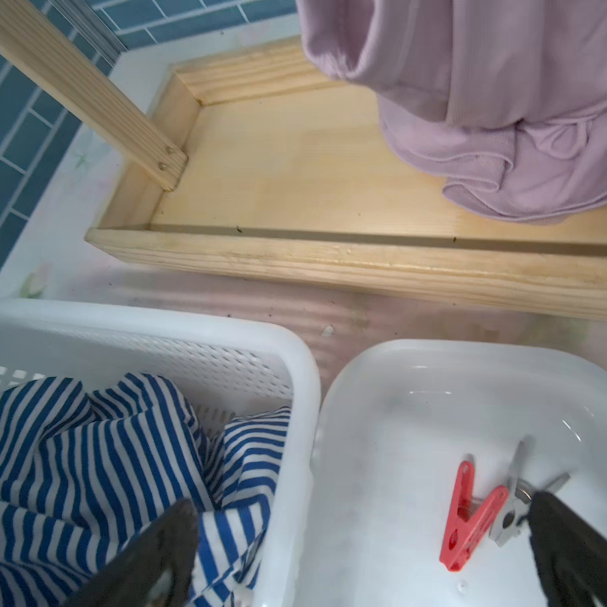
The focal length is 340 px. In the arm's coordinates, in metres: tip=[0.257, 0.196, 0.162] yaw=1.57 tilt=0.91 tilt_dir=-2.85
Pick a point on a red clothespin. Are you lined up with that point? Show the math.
Red clothespin: at (467, 525)
Where the gripper would land if lowered straight down: (436, 487)
Error right in the image ≈ 0.018 m
Error up in the image ≈ -0.018 m
Image right, in the arm's axes = (cos(yaw), sin(yaw)) = (cos(1.57), sin(1.57)) = (0.001, 1.000)
Image up, in the arm's axes = (-sin(yaw), cos(yaw)) = (-1.000, 0.001)
Move = error right * image right + error up * image up = 0.018 * (0.001, 1.000) + (-0.018) * (-1.000, 0.001) = (0.018, 0.018) m
Goal = tip + move = (0.257, 0.196) + (0.018, 0.018) = (0.275, 0.214) m
Length of the move = sqrt(0.018^2 + 0.018^2) = 0.025 m
Lined up (within 0.02 m)? 0.025 >= 0.02, so no
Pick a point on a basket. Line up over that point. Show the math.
Basket: at (241, 367)
Where the gripper would land if lowered straight down: (436, 487)
Error right in the image ≈ -0.110 m
Error up in the image ≈ 0.066 m
Image right, in the arm's axes = (cos(yaw), sin(yaw)) = (cos(1.57), sin(1.57)) = (0.001, 1.000)
Image up, in the arm's axes = (-sin(yaw), cos(yaw)) = (-1.000, 0.001)
Move = error right * image right + error up * image up = -0.110 * (0.001, 1.000) + 0.066 * (-1.000, 0.001) = (-0.066, -0.110) m
Goal = tip + move = (0.257, 0.196) + (-0.066, -0.110) = (0.191, 0.086) m
Length of the move = sqrt((-0.066)^2 + (-0.110)^2) = 0.128 m
Lined up before the move (within 0.02 m)? 0.128 >= 0.02, so no
